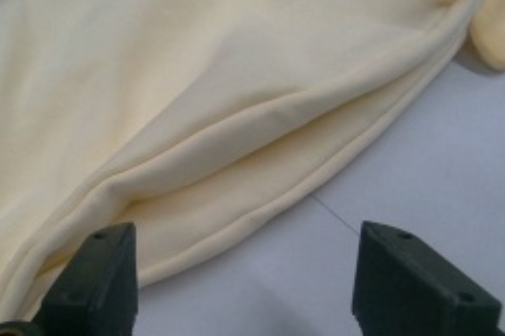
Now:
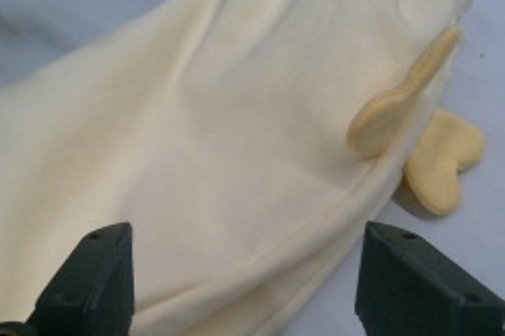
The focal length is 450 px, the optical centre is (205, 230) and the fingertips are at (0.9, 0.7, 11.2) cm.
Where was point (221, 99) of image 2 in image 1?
out of view
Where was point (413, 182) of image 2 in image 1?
[476, 38]
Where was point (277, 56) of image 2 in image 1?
out of view
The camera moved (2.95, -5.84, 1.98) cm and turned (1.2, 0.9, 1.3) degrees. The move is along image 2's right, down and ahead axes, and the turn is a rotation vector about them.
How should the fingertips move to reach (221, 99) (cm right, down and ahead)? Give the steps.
Match in image 1: out of view, so can't triangulate
Depth ≈ 18.7 cm
Right of the camera = (x - centre x) * depth / focal length = (221 - 205) * 18.7 / 450 = 0.7 cm
Down from the camera = (y - centre y) * depth / focal length = (99 - 230) * 18.7 / 450 = -5.4 cm
From the fingertips = (right, down, depth) - fingertips = (0.7, -5.4, 18.7) - (0.9, 0.7, 11.2) = (-0.2, -6.1, 7.5) cm
If I closed now, would that point be between the fingertips? no
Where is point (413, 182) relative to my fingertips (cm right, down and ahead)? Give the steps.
Match in image 1: (476, 38)
Lens distortion: small
With the camera's turn undone = (476, 38) rotated by (-1.2, -0.9, -1.3) degrees = (460, 45)
Parallax in y = 45 - 182 = -137 px
Pixels from centre = 45 - 230 = -185 px
Depth = (focal length * move down - pixels from centre * move ahead) / parallax = (450 * (-5.84) - (-185) * 1.98) / (-137) = (-2628 - (-366.3)) / (-137) = -2261.7 / (-137) = 16.5 cm
Right of the camera = (x - centre x) * depth / focal length = (413 - 205) * 16.5 / 450 = 7.6 cm
Down from the camera = (y - centre y) * depth / focal length = (182 - 230) * 16.5 / 450 = -1.8 cm
From the fingertips = (right, down, depth) - fingertips = (7.6, -1.8, 16.5) - (0.9, 0.7, 11.2) = (6.7, -2.5, 5.3) cm
If I closed now, would that point be between the fingertips? no
